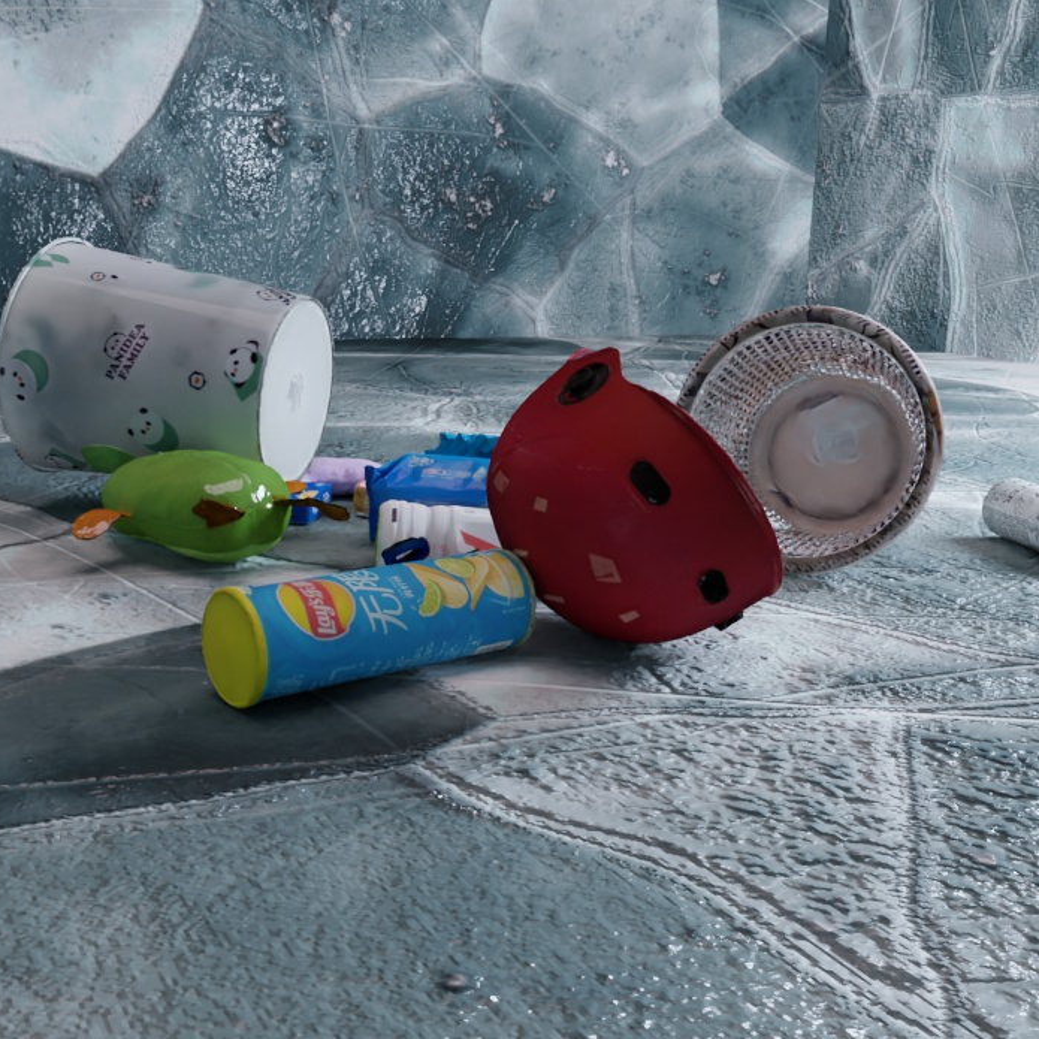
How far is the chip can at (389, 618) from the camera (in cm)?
86.1
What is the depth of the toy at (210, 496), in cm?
114.9
